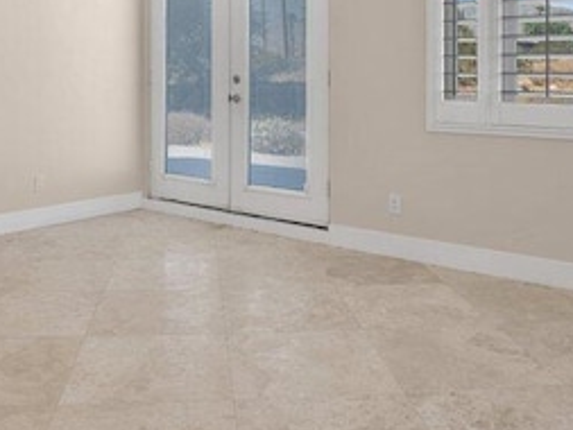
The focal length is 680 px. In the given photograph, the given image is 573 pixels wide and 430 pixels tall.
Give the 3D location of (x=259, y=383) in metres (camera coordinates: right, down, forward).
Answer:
(-0.11, 0.63, 2.75)

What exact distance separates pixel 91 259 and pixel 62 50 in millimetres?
1821

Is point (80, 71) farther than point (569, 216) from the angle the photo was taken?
Yes

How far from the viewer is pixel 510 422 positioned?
8.28 ft

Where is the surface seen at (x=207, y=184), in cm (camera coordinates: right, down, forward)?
(-67, -27, 559)

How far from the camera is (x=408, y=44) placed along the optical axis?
433 centimetres

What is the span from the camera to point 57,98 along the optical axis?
5171 mm

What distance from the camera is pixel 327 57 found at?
471cm

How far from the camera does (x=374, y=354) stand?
305cm

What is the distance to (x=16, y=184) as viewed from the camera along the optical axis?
5.01 meters

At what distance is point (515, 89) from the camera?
4013 millimetres

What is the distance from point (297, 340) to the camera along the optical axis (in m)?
3.18

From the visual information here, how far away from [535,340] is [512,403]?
2.23 feet

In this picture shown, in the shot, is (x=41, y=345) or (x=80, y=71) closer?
(x=41, y=345)

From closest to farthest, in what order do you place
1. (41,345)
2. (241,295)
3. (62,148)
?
(41,345)
(241,295)
(62,148)

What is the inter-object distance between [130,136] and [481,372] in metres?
3.82

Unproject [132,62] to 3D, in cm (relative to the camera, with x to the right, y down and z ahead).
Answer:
(-135, -134, 570)

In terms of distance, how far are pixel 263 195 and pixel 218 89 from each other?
3.09 ft

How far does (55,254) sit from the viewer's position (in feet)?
14.6

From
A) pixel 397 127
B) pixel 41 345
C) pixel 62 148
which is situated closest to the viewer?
pixel 41 345

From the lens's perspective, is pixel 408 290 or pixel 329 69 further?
pixel 329 69

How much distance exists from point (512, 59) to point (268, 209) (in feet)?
6.95

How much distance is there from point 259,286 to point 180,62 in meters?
2.49
